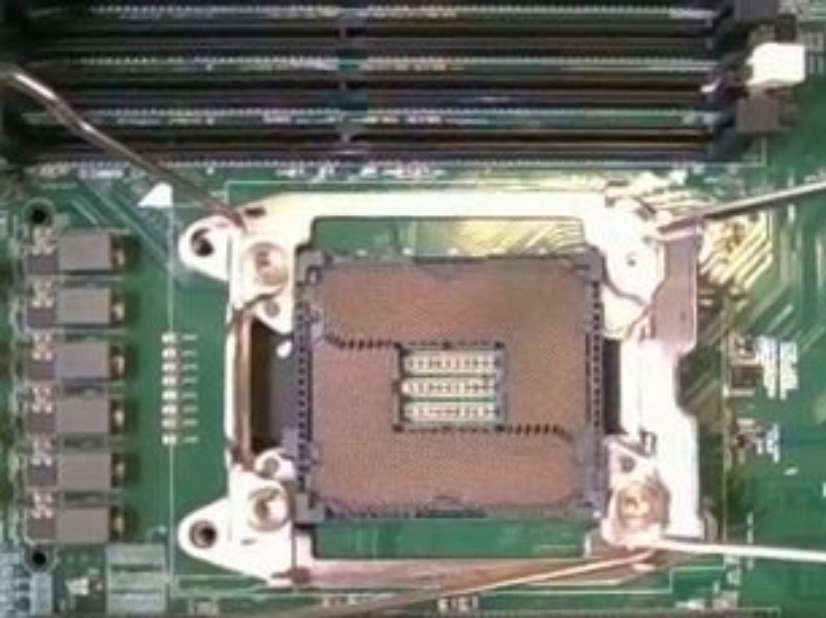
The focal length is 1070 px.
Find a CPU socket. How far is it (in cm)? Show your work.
Location: (492, 384)
Endpoints: (225, 387), (678, 387)
Size in the image = 678 − 225 = 453 px
Physical size ≈ 8.5 cm
Depth = focal length × physical size ÷ size in the image = 1070 × 8.5 ÷ 453 = 20.1 cm
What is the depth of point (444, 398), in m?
0.207
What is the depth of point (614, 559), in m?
0.204
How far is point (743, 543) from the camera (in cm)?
20.8
